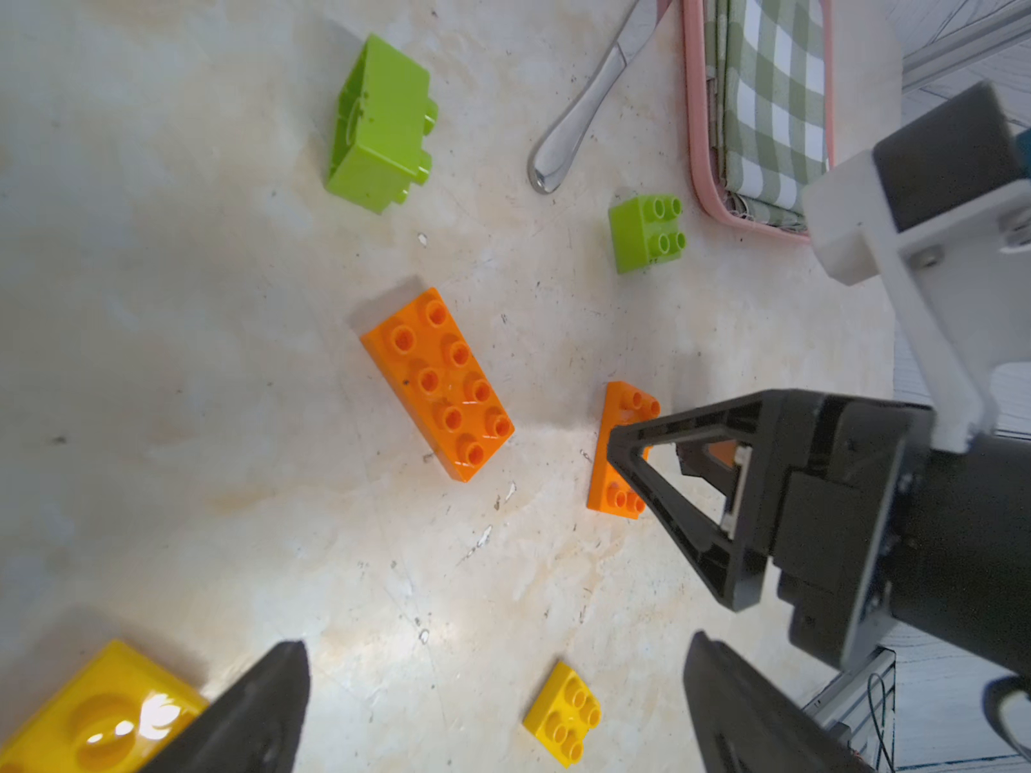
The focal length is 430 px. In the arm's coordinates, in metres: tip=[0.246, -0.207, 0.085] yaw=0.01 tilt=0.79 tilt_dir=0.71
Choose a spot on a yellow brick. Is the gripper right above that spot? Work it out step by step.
Yellow brick: at (565, 712)
Where the gripper would land: (363, 565)
Gap right in the picture ≈ 0.093 m
Gap up in the picture ≈ -0.080 m
Picture right, in the arm's axes = (cos(yaw), sin(yaw)) = (cos(0.01), sin(0.01)) = (1.000, 0.010)
Picture up, in the arm's axes = (-sin(yaw), cos(yaw)) = (-0.010, 1.000)
Move = gap right × picture right + gap up × picture up = 0.093 × (1.000, 0.010) + (-0.080) × (-0.010, 1.000) = (0.094, -0.079) m
New position = tip + move = (0.246, -0.207) + (0.094, -0.079) = (0.340, -0.286) m
Length of the move = √(0.094² + (-0.079)²) = 0.123 m
Lined up (within 0.02 m)? 0.123 ≥ 0.02, so no
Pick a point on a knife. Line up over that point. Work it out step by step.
Knife: at (557, 149)
Where the gripper would land: (363, 565)
Gap right in the picture ≈ 0.090 m
Gap up in the picture ≈ 0.164 m
Picture right, in the arm's axes = (cos(yaw), sin(yaw)) = (cos(0.01), sin(0.01)) = (1.000, 0.010)
Picture up, in the arm's axes = (-sin(yaw), cos(yaw)) = (-0.010, 1.000)
Move = gap right × picture right + gap up × picture up = 0.090 × (1.000, 0.010) + 0.164 × (-0.010, 1.000) = (0.088, 0.165) m
New position = tip + move = (0.246, -0.207) + (0.088, 0.165) = (0.334, -0.042) m
Length of the move = √(0.088² + 0.165²) = 0.187 m
Lined up before the move (within 0.02 m)? 0.187 ≥ 0.02, so no
